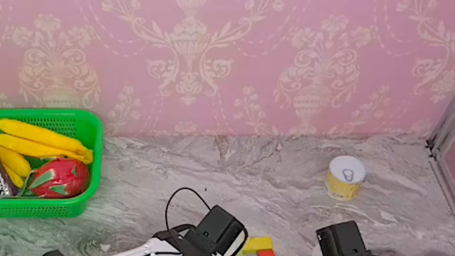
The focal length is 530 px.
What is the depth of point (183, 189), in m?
0.824
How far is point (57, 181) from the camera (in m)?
1.059
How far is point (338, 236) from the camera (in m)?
0.790
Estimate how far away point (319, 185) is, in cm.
115.3
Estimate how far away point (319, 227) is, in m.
1.087
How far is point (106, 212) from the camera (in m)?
1.107
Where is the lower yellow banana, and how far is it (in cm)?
(16, 169), 111.3 cm
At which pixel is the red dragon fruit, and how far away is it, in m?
(57, 178), 1.052 m
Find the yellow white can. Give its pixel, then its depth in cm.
(345, 173), 109.9 cm
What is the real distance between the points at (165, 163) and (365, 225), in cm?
44.6
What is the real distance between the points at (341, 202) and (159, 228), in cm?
39.4
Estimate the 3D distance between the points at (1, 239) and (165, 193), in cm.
35.3
